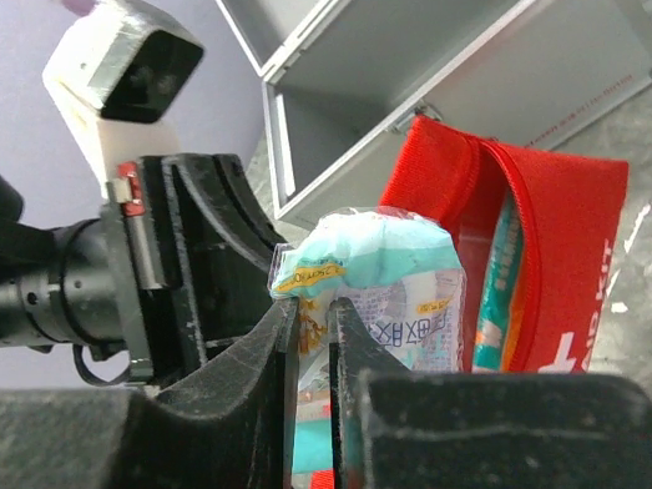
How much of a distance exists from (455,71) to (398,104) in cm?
21.2

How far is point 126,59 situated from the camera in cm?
17.6

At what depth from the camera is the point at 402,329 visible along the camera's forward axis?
14.6 centimetres

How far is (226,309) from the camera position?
20.5 cm

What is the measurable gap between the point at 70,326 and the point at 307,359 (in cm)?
12.3

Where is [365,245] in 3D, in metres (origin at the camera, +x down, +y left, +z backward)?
(0.000, -0.011, -0.136)

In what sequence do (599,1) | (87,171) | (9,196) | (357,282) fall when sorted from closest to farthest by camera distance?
(357,282), (9,196), (599,1), (87,171)

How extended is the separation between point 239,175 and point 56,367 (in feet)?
1.83

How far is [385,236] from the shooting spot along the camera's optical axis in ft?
0.45

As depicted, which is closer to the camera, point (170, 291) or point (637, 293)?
point (170, 291)

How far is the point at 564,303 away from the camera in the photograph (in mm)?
191

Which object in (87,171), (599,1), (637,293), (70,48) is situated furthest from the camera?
(87,171)

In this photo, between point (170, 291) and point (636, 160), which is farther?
point (636, 160)

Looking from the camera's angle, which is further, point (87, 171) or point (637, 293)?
point (87, 171)

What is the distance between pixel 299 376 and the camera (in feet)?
0.50

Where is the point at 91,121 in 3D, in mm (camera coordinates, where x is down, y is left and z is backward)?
(-46, 87, -184)

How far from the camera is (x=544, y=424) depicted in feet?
0.10

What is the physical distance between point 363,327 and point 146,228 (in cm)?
10.7

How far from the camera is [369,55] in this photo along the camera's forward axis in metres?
0.44

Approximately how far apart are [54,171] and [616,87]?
1.864 ft

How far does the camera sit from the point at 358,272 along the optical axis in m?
0.14

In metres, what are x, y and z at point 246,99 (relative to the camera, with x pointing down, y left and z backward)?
(-0.200, 0.110, -0.679)

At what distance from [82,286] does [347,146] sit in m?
0.32
